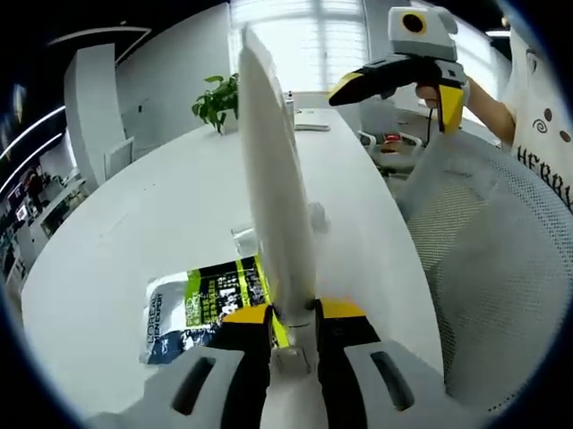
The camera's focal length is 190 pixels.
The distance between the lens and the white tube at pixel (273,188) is 7 cm.
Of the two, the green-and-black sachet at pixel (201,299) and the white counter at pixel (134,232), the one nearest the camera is the green-and-black sachet.
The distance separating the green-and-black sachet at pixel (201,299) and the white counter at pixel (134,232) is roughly 24 cm.
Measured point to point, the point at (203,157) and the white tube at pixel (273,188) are 62 cm apart.
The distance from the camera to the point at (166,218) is 30 cm.
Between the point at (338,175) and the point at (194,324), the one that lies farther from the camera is the point at (338,175).
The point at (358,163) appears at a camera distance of 44 cm.
